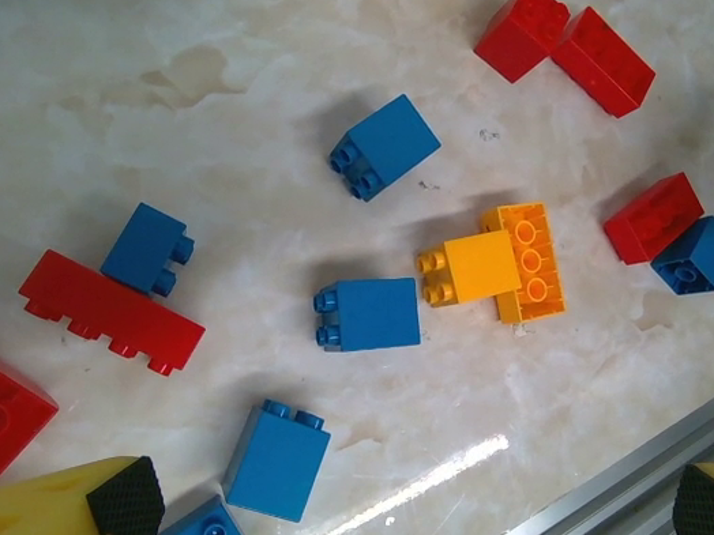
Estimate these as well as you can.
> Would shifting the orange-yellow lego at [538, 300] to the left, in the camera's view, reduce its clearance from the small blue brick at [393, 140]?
yes
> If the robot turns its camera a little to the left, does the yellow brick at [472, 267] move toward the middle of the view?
no
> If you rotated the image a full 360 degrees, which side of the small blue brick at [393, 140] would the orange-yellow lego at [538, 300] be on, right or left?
right
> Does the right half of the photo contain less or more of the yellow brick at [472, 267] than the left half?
more
